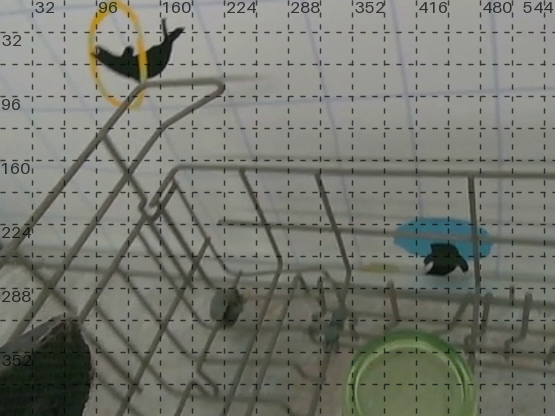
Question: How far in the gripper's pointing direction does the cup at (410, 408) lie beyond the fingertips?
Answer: 9.9 centimetres

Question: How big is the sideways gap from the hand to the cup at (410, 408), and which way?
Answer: Right 2.6 centimetres

